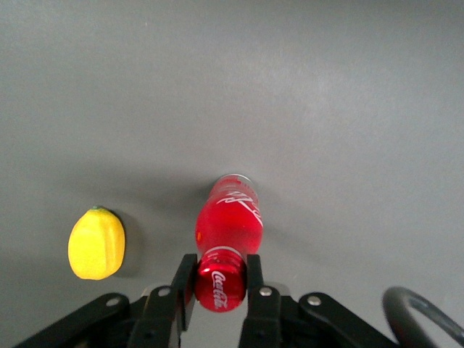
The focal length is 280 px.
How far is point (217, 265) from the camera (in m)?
0.128
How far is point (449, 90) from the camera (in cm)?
29.4
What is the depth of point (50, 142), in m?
0.300
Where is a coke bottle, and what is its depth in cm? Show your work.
Location: (229, 222)
Edges: (196, 242), (260, 242)
Size in the image = 260 - 196 = 64 px
Actual size: about 4.2 cm
Distance = focal length * actual size / size in the image = 280 * 4.2 / 64 = 18.4 cm
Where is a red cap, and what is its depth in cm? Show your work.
Location: (221, 275)
Edges: (220, 247), (220, 312)
Size in the image = 312 - 247 = 65 px
Actual size: about 3.0 cm
Distance = focal length * actual size / size in the image = 280 * 3.0 / 65 = 12.9 cm
